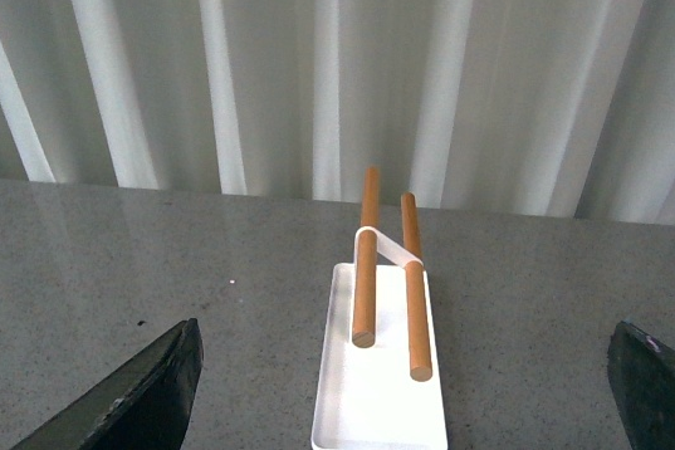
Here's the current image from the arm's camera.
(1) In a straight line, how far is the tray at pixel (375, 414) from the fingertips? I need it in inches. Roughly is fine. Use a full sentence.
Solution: The gap from the gripper tips to the tray is around 13 in.
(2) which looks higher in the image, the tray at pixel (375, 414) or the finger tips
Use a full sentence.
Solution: In the image, the finger tips appear higher than the tray at pixel (375, 414).
